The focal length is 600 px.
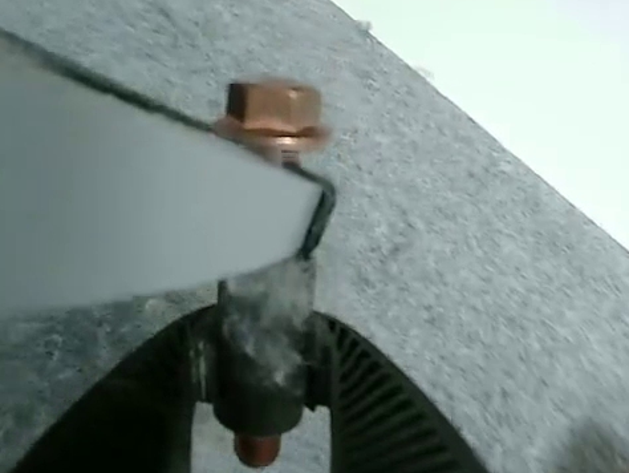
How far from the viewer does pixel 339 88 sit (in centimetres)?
40.0

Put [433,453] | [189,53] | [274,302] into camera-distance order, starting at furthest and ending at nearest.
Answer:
1. [189,53]
2. [274,302]
3. [433,453]

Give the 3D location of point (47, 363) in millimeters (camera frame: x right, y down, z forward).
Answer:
(-88, 42, 197)

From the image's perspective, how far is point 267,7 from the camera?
16.84 inches

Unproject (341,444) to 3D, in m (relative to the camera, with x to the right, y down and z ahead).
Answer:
(0.004, 0.032, 0.093)

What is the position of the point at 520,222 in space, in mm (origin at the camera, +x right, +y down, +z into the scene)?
(134, -9, 395)

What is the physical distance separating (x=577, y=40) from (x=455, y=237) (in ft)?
0.558

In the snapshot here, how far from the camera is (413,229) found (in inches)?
13.25

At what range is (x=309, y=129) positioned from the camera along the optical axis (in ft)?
0.333

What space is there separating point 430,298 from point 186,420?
221mm

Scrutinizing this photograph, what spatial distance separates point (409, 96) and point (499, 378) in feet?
0.739

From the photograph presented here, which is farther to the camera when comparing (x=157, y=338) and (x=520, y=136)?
(x=520, y=136)

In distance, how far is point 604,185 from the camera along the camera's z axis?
1.412 ft

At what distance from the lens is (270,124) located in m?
0.097

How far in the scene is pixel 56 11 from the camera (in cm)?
31.4

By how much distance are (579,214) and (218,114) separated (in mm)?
275

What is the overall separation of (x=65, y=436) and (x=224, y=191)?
4.2cm

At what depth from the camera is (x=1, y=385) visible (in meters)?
0.186

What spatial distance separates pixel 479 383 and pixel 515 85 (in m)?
0.244

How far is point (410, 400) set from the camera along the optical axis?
0.333 ft

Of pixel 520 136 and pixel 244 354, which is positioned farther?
pixel 520 136

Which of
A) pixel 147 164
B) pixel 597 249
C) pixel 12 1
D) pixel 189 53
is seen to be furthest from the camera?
pixel 597 249

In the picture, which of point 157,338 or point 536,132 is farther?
point 536,132
